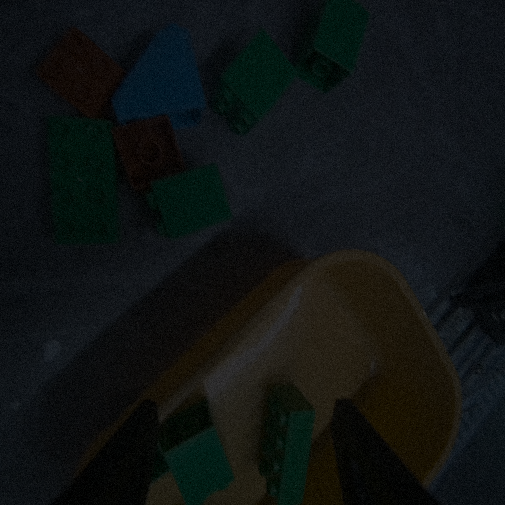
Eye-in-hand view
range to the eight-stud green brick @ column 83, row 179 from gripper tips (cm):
14.0
